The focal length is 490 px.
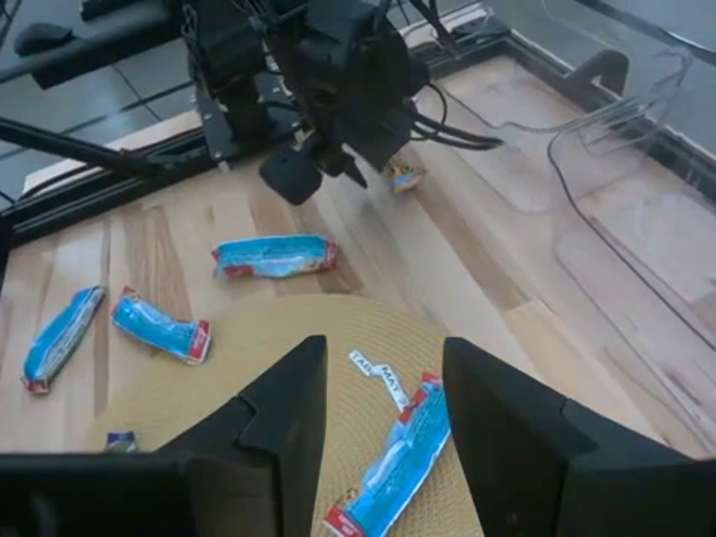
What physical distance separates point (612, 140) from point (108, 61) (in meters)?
0.905

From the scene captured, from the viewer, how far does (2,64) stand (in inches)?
35.23

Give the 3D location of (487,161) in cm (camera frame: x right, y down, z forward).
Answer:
(14.2, -11.8, 54.4)

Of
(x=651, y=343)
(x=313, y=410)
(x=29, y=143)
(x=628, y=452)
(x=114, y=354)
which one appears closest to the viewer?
(x=628, y=452)

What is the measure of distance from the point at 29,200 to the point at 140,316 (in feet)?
1.093

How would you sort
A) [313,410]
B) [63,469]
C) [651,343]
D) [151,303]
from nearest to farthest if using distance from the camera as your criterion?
[63,469] → [313,410] → [651,343] → [151,303]

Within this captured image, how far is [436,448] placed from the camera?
336mm

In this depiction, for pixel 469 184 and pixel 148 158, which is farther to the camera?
pixel 148 158

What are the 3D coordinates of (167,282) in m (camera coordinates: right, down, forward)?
(-0.208, 0.015, 0.521)

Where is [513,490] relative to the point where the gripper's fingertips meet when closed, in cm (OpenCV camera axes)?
(1.7, 1.4, -3.6)

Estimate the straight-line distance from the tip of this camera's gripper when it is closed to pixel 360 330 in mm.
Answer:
323

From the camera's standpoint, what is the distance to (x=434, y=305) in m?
0.435

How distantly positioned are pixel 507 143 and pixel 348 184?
0.610 feet

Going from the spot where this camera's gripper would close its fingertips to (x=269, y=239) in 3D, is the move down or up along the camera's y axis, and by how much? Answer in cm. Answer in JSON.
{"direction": "up", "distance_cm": 4.9}

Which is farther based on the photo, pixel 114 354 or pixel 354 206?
pixel 354 206

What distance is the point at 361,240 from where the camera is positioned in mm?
504

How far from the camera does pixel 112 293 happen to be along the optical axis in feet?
1.734

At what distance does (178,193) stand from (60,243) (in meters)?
0.163

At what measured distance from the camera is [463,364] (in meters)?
0.092

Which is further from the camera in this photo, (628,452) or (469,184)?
(469,184)

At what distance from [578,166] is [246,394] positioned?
51.3 centimetres

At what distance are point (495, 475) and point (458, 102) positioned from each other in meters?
0.613

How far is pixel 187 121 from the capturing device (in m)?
0.731

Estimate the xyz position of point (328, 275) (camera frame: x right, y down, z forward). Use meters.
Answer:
(-0.029, 0.007, 0.481)

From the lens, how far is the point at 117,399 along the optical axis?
433mm

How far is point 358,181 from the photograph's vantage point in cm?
51.5

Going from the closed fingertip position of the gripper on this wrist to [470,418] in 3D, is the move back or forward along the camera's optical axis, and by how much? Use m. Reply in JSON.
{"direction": "back", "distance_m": 0.020}
